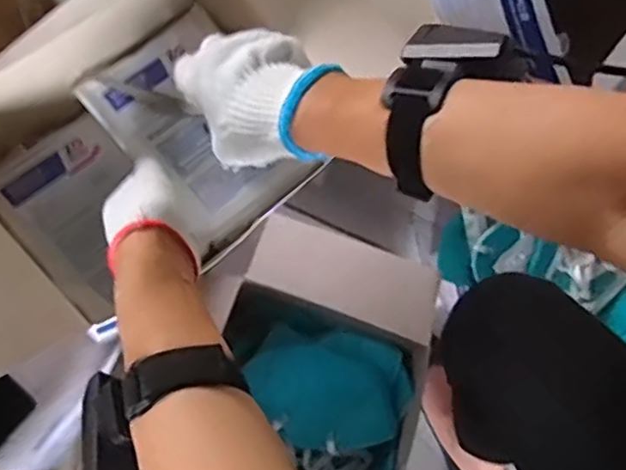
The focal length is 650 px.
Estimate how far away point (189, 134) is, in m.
0.547
